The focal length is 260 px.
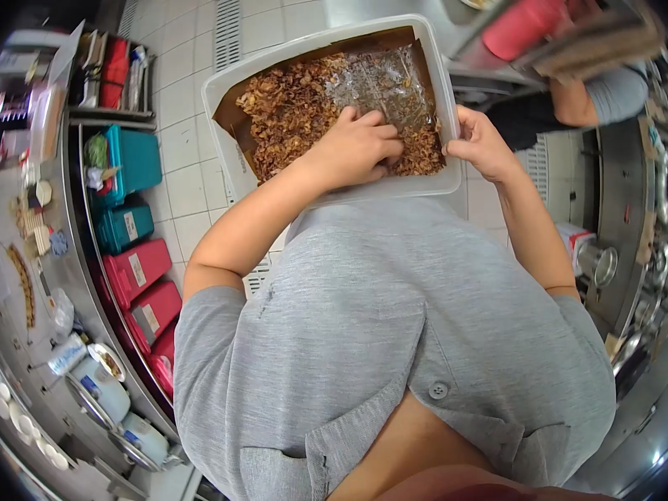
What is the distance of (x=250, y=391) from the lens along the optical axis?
162 mm

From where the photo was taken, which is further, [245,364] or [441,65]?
[441,65]

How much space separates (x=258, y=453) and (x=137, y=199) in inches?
74.48

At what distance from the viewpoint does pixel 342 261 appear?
0.680 ft

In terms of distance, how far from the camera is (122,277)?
1.052 metres

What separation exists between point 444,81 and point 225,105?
343 millimetres

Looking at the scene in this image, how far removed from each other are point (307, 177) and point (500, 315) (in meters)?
0.266

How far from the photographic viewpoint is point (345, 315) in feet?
0.606

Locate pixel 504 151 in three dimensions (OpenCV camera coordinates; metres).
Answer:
(0.212, -0.125, 0.252)

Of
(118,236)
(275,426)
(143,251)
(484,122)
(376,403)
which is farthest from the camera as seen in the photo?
(143,251)

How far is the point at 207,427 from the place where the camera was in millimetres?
145

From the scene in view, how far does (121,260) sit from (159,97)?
1.067 metres

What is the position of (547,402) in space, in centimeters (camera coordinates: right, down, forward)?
(15.0, 10.8, 10.8)

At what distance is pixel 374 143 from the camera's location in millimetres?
317

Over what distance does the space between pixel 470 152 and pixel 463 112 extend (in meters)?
0.067

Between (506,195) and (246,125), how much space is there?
0.424 meters

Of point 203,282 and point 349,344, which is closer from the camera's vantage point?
point 349,344

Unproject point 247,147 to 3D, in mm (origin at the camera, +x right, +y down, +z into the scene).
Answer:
(-153, -182, 411)

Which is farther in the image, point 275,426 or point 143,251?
point 143,251

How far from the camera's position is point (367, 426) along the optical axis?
0.116 meters

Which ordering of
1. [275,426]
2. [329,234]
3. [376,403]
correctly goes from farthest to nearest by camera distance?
[329,234] → [275,426] → [376,403]

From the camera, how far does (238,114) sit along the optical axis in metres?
0.374

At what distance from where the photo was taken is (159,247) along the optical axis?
55.98 inches
